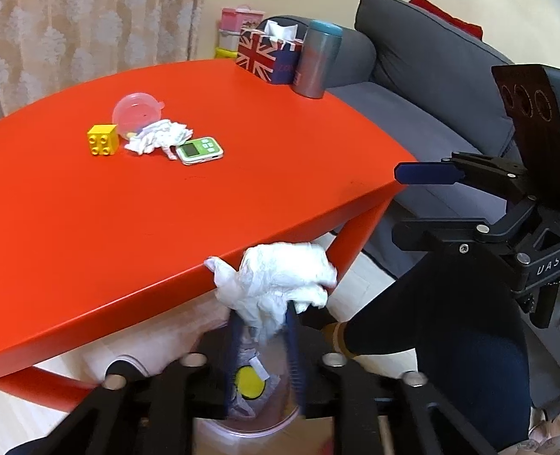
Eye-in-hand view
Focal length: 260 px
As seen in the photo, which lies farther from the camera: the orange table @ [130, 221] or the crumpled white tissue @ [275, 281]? The orange table.
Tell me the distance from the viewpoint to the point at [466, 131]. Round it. Around 81 centimetres.
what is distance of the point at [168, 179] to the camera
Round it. Around 24 centimetres.
